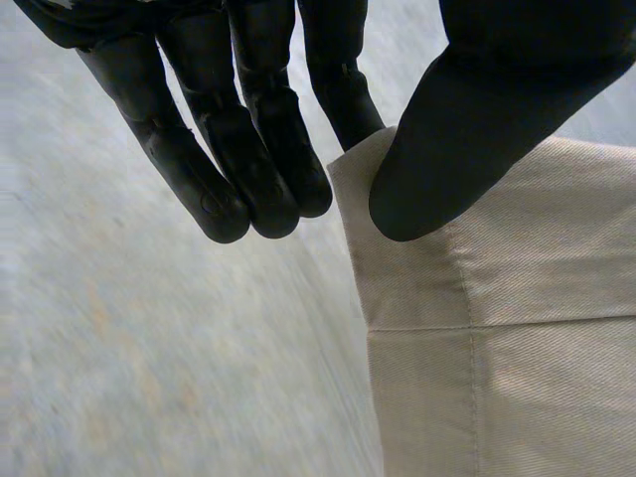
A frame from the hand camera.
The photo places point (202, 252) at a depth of 25 inches.
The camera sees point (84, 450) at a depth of 21 inches.
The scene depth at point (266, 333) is 24 inches.
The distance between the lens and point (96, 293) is 23 inches.
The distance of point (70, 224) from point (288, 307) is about 14 inches.
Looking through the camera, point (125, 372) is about 23 inches away.
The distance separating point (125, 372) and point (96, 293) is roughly 5 inches.
